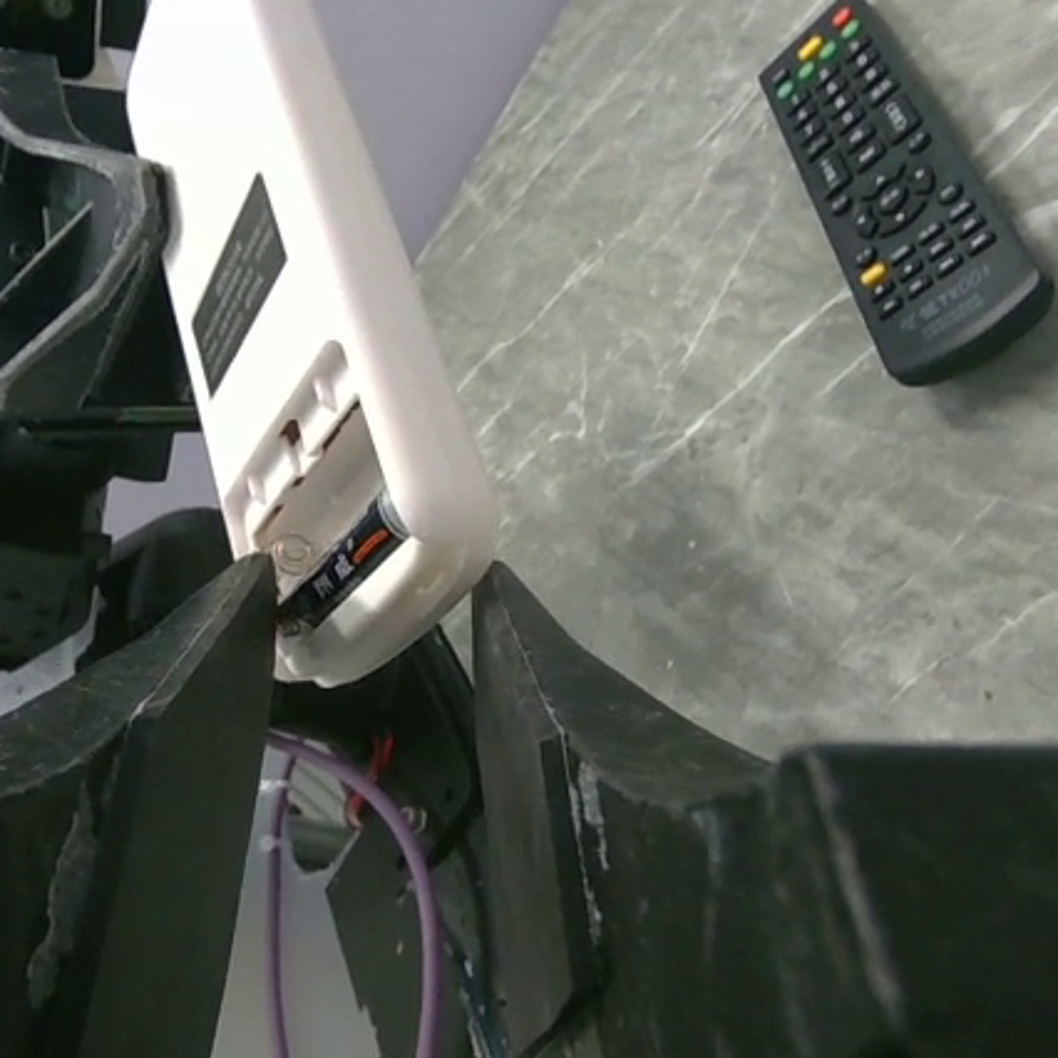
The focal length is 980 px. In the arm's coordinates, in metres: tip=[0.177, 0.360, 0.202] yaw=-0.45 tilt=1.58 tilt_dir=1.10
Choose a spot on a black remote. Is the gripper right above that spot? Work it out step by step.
Black remote: at (944, 276)
Spot straight below the gripper: (1049, 831)
Error right in the image ≈ 0.046 m (measured parallel to the ground, though from here the point appears left of the landing spot)
Error up in the image ≈ 0.140 m
Image right, in the arm's axes = (cos(yaw), sin(yaw)) = (cos(-0.45), sin(-0.45)) = (0.900, -0.435)
Image up, in the arm's axes = (-sin(yaw), cos(yaw)) = (0.435, 0.900)
Move = error right · image right + error up · image up = 0.046 · (0.900, -0.435) + 0.140 · (0.435, 0.900) = (0.102, 0.106) m
Goal = tip + move = (0.177, 0.360) + (0.102, 0.106) = (0.279, 0.466) m
Distance to move = √(0.102² + 0.106²) = 0.147 m
Lined up (within 0.02 m)? 0.147 ≥ 0.02, so no
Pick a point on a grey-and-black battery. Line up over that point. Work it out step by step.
Grey-and-black battery: at (376, 535)
Spot straight below the gripper: (1049, 831)
Error right in the image ≈ 0.016 m (measured parallel to the ground, though from here the point appears left of the landing spot)
Error up in the image ≈ -0.005 m (measured parallel to the ground, though from here the point appears above the landing spot)
Image right, in the arm's axes = (cos(yaw), sin(yaw)) = (cos(-0.45), sin(-0.45)) = (0.900, -0.435)
Image up, in the arm's axes = (-sin(yaw), cos(yaw)) = (0.435, 0.900)
Move = error right · image right + error up · image up = 0.016 · (0.900, -0.435) + (-0.005) · (0.435, 0.900) = (0.012, -0.011) m
Goal = tip + move = (0.177, 0.360) + (0.012, -0.011) = (0.189, 0.349) m
Distance to move = √(0.012² + (-0.011)²) = 0.016 m
Lined up before the move (within 0.02 m)? 0.016 < 0.02, so yes
